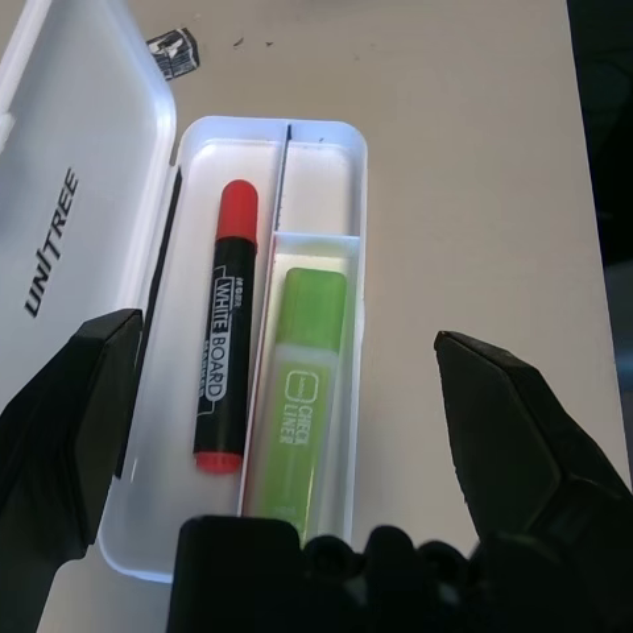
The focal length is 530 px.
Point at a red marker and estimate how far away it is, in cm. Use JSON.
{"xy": [223, 388], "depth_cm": 19.0}
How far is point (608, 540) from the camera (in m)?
0.070
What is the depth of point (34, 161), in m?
0.165
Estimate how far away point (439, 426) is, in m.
0.190
